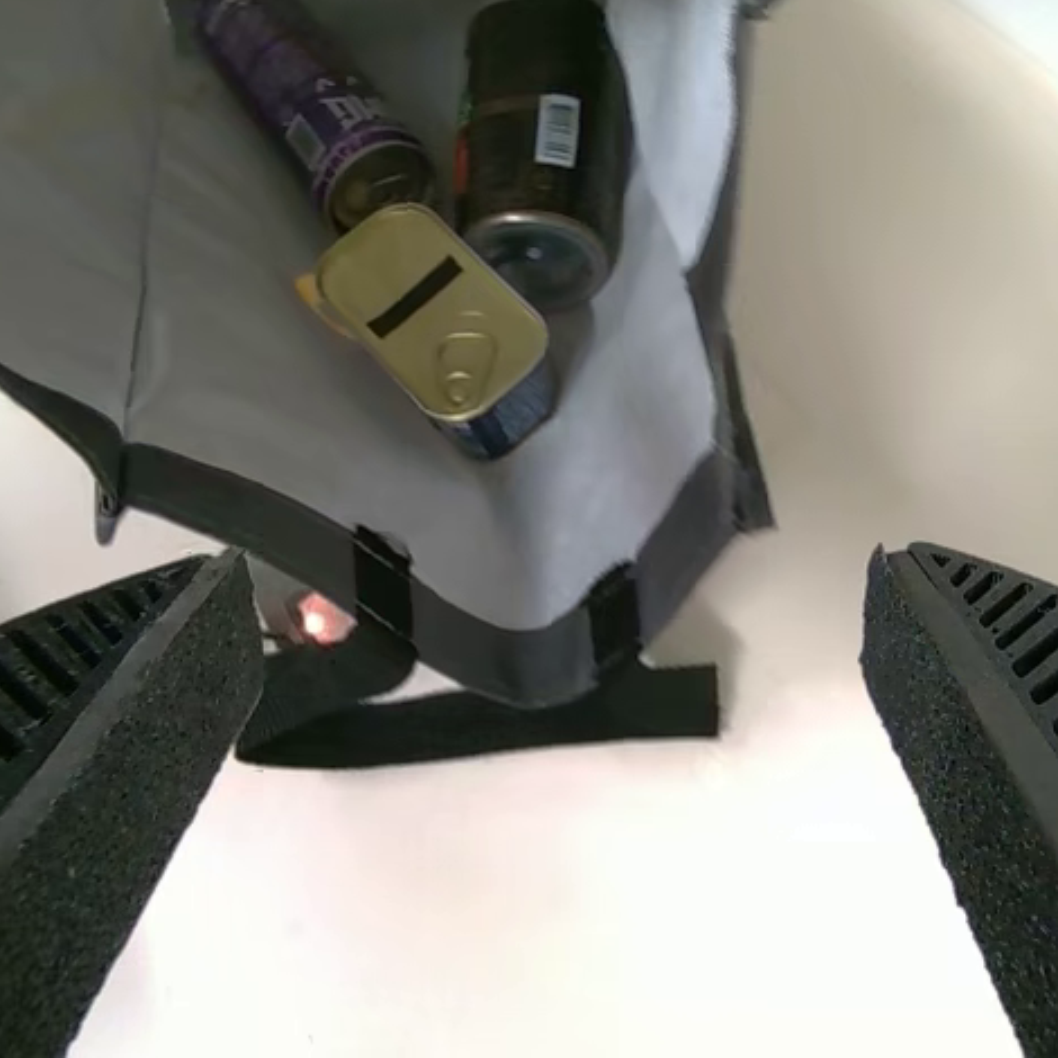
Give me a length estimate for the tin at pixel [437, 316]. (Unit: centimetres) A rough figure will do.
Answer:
11 cm
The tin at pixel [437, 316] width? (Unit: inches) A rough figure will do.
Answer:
2 in
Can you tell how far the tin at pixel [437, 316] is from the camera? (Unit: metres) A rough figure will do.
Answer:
0.34 m
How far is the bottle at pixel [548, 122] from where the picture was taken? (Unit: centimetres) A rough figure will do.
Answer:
35 cm
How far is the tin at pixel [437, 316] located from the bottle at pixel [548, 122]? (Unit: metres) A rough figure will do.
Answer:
0.09 m
